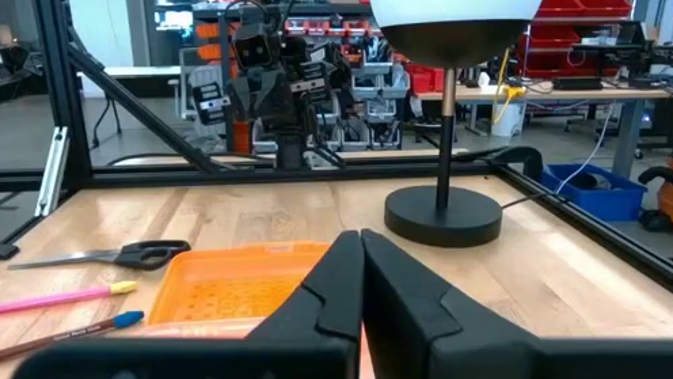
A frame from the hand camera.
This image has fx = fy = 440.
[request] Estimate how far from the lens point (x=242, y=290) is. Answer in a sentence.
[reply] The camera is 435 mm from point (x=242, y=290).
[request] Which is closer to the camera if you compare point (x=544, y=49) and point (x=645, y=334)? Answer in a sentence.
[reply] I'd say point (x=645, y=334).
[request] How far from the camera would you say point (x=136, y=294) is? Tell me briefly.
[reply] Looks like 429 mm.
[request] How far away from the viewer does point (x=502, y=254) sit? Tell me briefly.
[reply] 517 mm from the camera.
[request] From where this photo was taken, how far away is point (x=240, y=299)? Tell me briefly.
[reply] Around 420 mm.
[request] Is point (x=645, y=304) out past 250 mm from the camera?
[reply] Yes
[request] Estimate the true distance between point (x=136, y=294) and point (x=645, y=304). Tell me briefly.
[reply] Straight line: 489 mm.
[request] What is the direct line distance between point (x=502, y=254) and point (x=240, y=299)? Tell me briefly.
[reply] Approximately 300 mm.
